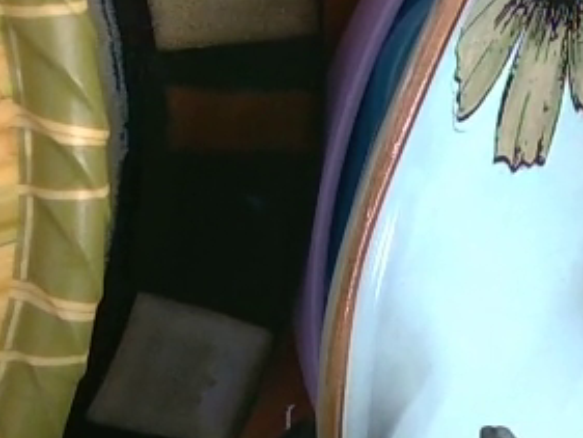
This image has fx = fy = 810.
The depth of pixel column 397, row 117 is 123 mm.
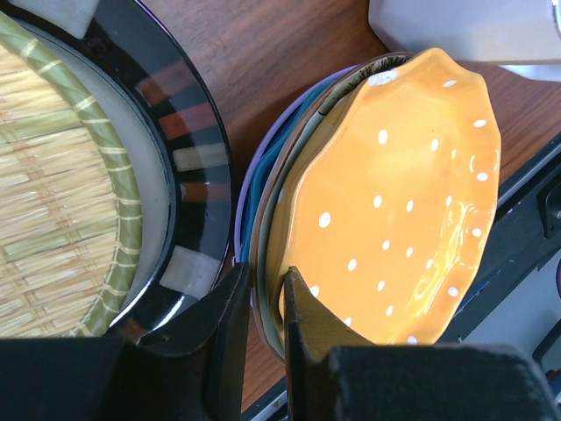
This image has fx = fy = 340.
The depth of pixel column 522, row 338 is 471 mm.
